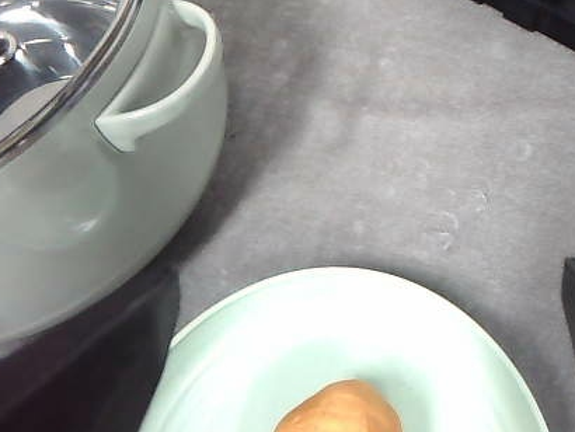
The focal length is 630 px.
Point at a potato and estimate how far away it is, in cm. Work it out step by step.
Location: (345, 427)
Edges: (279, 424), (400, 424)
Span in the image = 400 - 279 = 121 px
Actual span ≈ 5.0 cm
Distance = focal length × actual span / span in the image = 630 × 5.0 / 121 = 26.0 cm
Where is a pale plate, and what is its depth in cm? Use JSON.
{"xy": [300, 331], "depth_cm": 32.0}
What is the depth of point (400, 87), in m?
0.407
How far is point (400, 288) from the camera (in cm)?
30.8
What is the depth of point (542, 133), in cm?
37.5
